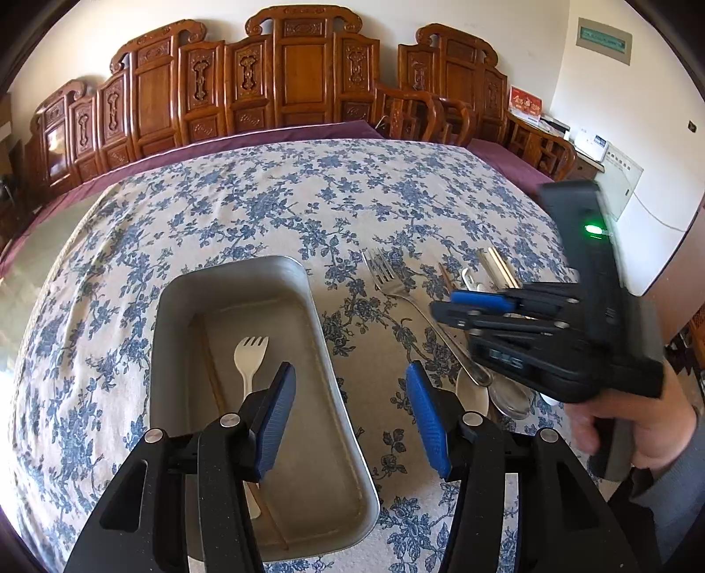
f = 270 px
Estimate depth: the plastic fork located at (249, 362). 19.6 centimetres
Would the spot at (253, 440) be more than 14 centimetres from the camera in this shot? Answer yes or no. no
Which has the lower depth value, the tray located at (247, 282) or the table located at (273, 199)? the tray
